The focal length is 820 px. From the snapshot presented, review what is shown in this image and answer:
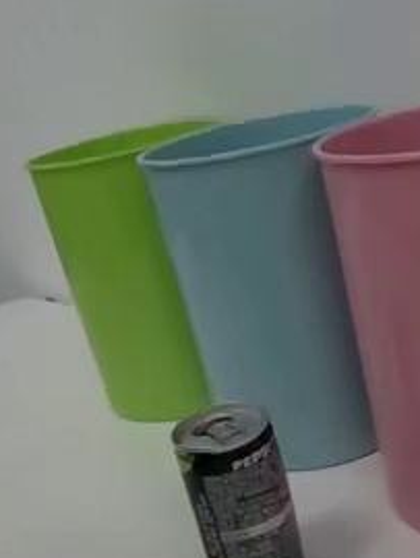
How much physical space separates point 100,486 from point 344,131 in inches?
12.41

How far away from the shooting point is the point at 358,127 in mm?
488

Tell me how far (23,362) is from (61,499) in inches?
13.61

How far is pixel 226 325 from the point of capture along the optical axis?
54.1 cm

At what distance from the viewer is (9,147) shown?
3.527 ft

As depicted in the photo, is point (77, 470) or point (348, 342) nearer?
point (348, 342)

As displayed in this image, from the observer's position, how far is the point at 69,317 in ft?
3.480

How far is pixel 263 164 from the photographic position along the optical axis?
48.8cm

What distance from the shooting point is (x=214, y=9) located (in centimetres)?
70.3

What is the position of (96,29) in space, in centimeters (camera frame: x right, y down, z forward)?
(-10.7, -23.7, 83.9)

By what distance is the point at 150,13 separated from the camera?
76.9 cm

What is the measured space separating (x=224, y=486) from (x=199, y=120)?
416 millimetres

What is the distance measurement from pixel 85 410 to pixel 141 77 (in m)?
0.318

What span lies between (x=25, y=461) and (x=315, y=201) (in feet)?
1.137

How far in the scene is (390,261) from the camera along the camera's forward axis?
39.7 centimetres

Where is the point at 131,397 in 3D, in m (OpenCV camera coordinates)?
(-0.066, 0.102, 0.695)

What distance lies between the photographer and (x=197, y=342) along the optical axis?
1.920 feet

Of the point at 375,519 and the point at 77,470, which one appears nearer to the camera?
the point at 375,519

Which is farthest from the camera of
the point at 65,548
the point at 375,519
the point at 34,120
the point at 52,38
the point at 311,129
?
the point at 34,120

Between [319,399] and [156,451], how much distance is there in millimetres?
164

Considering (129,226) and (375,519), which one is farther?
(129,226)

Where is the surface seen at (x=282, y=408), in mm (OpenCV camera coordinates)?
(49, 88, 547)

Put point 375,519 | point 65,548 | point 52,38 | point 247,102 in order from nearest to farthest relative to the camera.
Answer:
point 375,519 < point 65,548 < point 247,102 < point 52,38
